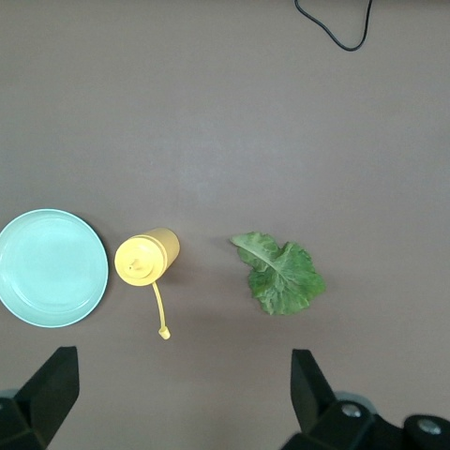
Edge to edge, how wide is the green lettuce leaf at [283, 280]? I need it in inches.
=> roughly 4.3 in
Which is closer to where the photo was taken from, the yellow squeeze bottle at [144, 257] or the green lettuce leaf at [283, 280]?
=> the yellow squeeze bottle
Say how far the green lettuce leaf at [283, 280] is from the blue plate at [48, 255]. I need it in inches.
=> roughly 15.6 in
